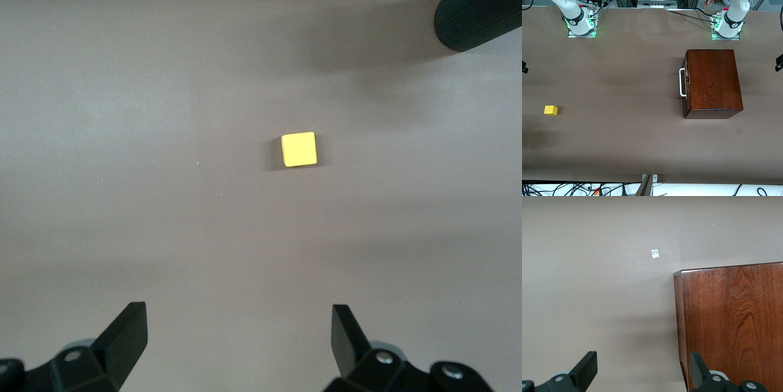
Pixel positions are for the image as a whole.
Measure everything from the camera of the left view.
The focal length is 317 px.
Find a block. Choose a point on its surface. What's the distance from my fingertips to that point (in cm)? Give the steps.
Where the fingertips would meet: at (242, 312), depth ≈ 16.4 cm
Block: at (298, 149), depth ≈ 49.0 cm
Forward = object depth - fingertip depth = 49.0 - 16.4 = 32.6 cm
Right of the fingertips ≈ 6.6 cm
Down from the fingertips ≈ -13.3 cm
Distance = sqrt(forward^2 + right^2 + down^2) = sqrt(32.6^2 + 6.6^2 + (-13.3)^2) = 35.8 cm
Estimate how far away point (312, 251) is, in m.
0.57
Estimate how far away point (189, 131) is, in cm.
54.1
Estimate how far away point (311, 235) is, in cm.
56.9
